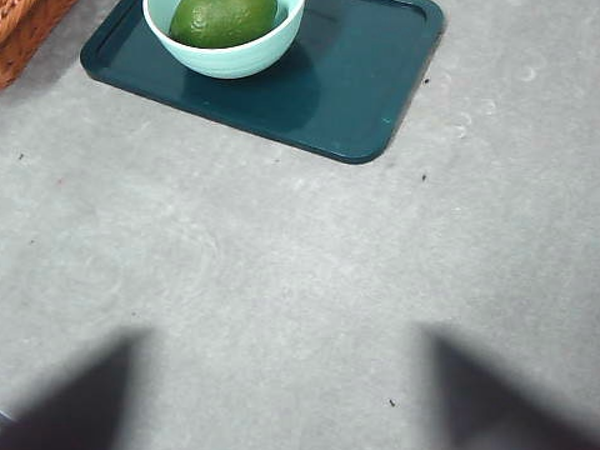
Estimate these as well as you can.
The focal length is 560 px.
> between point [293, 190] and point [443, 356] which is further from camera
point [293, 190]
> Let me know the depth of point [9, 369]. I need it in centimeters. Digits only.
35.1
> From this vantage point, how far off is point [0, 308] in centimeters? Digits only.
37.1
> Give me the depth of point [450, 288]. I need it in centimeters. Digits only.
35.1
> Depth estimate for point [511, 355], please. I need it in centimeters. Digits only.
33.0
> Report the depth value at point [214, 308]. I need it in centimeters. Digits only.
35.8
